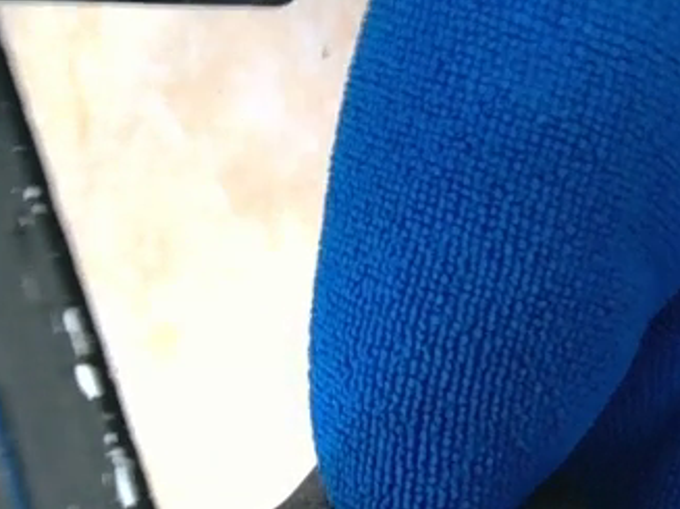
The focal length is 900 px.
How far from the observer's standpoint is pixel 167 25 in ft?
0.80

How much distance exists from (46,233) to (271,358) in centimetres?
11.3

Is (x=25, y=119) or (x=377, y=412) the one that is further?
(x=25, y=119)

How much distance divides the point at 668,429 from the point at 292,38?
0.13m

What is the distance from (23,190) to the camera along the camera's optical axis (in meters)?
0.30

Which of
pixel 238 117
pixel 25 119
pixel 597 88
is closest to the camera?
pixel 597 88

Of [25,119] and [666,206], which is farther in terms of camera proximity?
[25,119]

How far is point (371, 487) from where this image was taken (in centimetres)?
9.7

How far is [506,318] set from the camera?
0.308 feet

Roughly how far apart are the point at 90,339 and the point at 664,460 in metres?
0.20

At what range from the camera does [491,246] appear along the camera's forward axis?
94 mm

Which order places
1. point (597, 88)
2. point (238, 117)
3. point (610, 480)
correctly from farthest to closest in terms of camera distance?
point (238, 117) → point (610, 480) → point (597, 88)

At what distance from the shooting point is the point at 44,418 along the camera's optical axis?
29.4cm

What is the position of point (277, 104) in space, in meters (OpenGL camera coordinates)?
(-0.013, 0.034, -0.211)

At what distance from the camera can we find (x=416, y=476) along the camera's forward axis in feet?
0.31

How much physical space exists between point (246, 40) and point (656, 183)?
14.0 cm

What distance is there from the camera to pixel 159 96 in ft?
0.81

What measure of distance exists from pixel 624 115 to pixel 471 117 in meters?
0.02

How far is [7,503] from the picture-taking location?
30.4 cm

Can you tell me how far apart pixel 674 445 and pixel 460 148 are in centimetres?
5.6

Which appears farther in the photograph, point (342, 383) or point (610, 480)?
point (610, 480)

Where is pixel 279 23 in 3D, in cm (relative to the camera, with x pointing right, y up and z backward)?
(-1.2, 5.1, -21.0)

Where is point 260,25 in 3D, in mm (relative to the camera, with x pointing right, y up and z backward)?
(-17, 52, -215)
